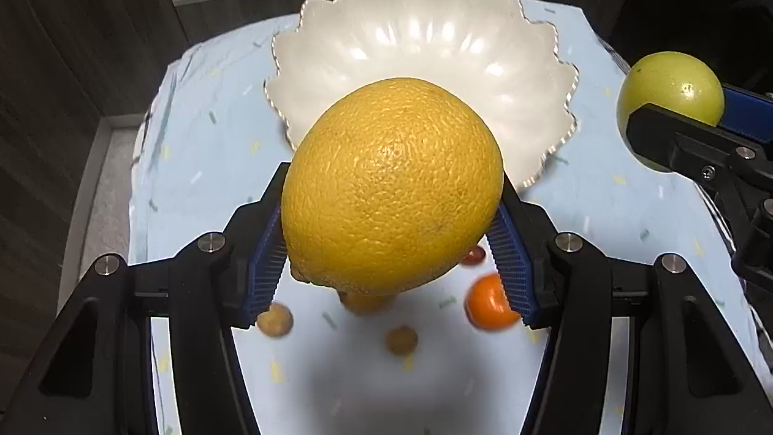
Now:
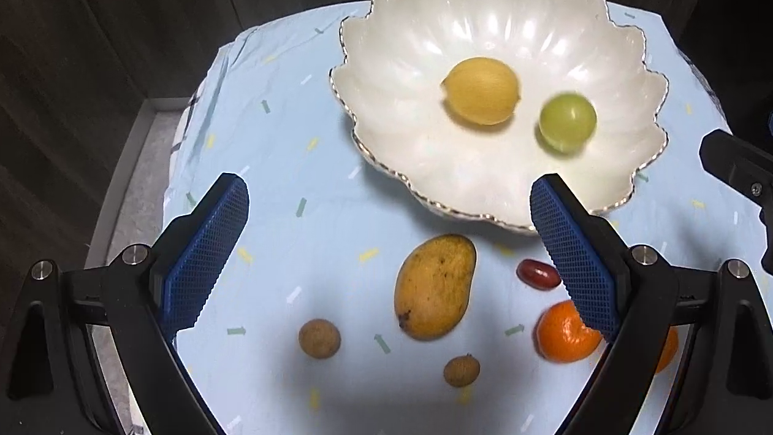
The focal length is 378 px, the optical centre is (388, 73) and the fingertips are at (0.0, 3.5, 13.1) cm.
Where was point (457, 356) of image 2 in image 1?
[395, 327]
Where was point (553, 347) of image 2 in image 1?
[482, 317]
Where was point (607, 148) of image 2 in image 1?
[521, 133]
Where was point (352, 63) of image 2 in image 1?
[285, 73]
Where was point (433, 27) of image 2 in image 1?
[358, 35]
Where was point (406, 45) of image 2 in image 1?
[334, 53]
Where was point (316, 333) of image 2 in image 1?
[270, 313]
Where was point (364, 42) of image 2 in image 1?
[295, 53]
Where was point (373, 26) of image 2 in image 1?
[303, 38]
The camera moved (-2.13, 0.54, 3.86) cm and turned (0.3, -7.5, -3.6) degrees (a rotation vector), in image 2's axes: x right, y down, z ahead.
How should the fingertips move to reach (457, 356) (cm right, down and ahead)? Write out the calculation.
Match in image 1: (395, 327)
Lens distortion: too large to triangulate
Depth ≈ 19.6 cm
Right of the camera ≈ 4.6 cm
Down from the camera ≈ 18.7 cm
From the fingertips = (right, down, depth) - fingertips = (4.6, 18.7, 19.6) - (0.0, 3.5, 13.1) = (4.6, 15.2, 6.5) cm
Would the fingertips close on that exact spot? no
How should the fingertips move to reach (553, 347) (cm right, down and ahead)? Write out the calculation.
Match in image 1: (482, 317)
Lens distortion: too large to triangulate
Depth ≈ 17.3 cm
Right of the camera ≈ 10.3 cm
Down from the camera ≈ 17.1 cm
From the fingertips = (right, down, depth) - fingertips = (10.3, 17.1, 17.3) - (0.0, 3.5, 13.1) = (10.3, 13.6, 4.2) cm
Would the fingertips close on that exact spot? no
